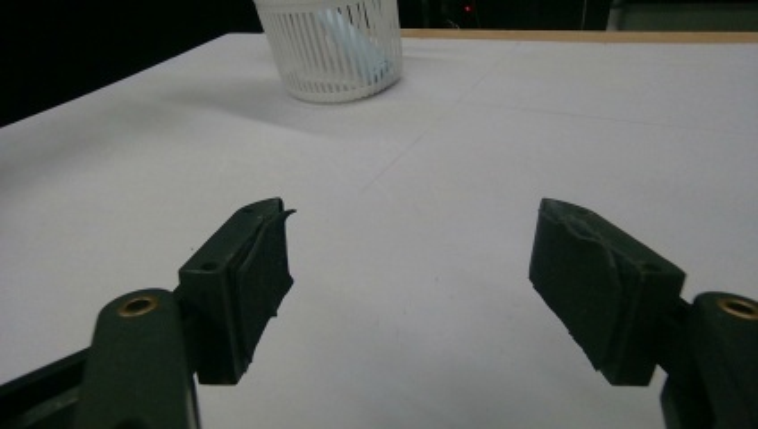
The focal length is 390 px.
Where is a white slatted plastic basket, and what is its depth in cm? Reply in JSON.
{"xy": [333, 36], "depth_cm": 31.3}
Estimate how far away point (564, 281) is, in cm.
8.9
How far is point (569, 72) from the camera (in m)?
0.325
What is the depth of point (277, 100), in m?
0.389
